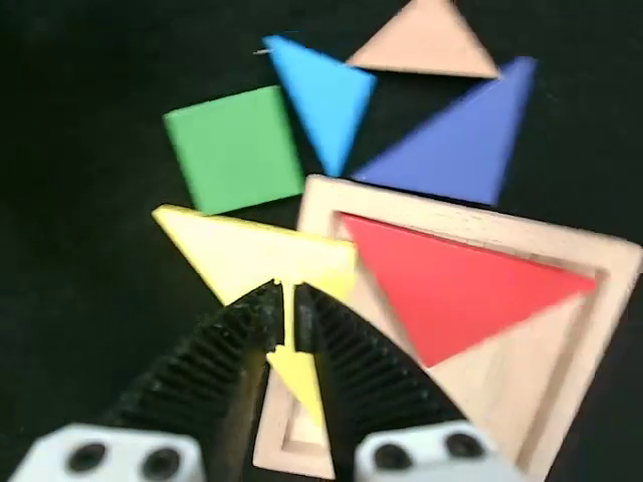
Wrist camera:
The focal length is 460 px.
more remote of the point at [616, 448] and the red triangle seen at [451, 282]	point at [616, 448]
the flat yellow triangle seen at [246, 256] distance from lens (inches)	6.1
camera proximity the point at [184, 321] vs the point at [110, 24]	point at [110, 24]
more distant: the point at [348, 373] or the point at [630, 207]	point at [630, 207]
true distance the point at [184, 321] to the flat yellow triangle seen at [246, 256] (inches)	1.6
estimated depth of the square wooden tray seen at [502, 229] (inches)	6.3
